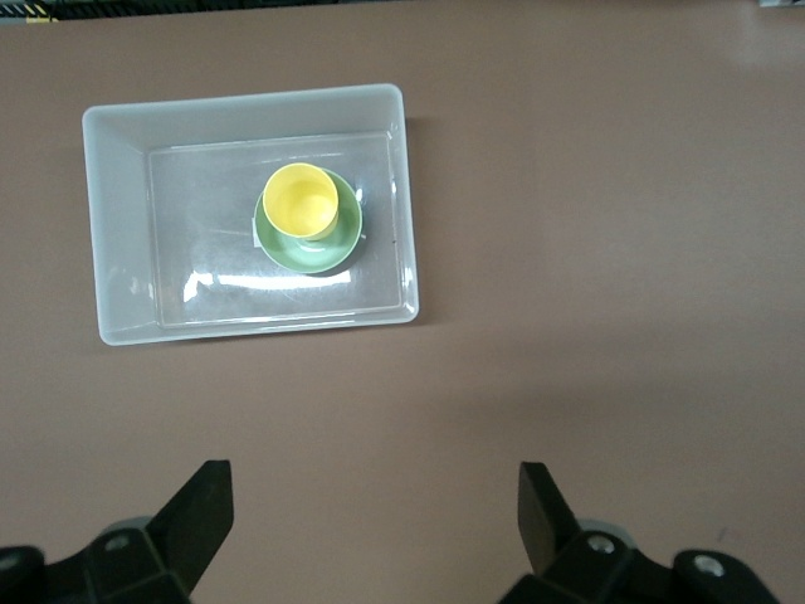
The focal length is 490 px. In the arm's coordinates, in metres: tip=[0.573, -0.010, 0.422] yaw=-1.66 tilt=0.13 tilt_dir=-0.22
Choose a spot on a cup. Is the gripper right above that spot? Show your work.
Cup: pixel (299, 195)
Where the gripper would land: (393, 373)
Offset right in the picture ~ -0.090 m
Offset up in the picture ~ 0.190 m
Picture right, in the arm's axes = (cos(yaw), sin(yaw)) = (cos(-1.66), sin(-1.66)) = (-0.089, -0.996)
Picture up, in the arm's axes = (-sin(yaw), cos(yaw)) = (0.996, -0.089)
Move = offset right * picture right + offset up * picture up = -0.090 * (-0.089, -0.996) + 0.190 * (0.996, -0.089) = (0.197, 0.073) m
Goal = tip + move = (0.573, -0.010) + (0.197, 0.073) = (0.770, 0.063) m
Length of the move = sqrt(0.197**2 + 0.073**2) = 0.210 m
Lined up (within 0.02 m)? 0.210 >= 0.02, so no
